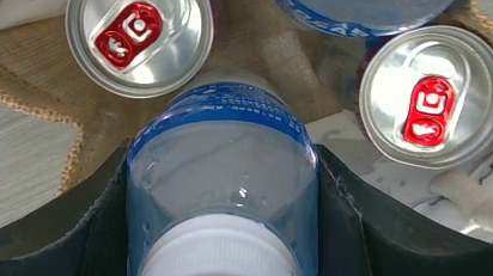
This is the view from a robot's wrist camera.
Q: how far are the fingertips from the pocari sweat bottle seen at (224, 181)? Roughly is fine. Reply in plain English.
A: Straight-line range from the fingertips to the pocari sweat bottle seen at (224, 181): 4 cm.
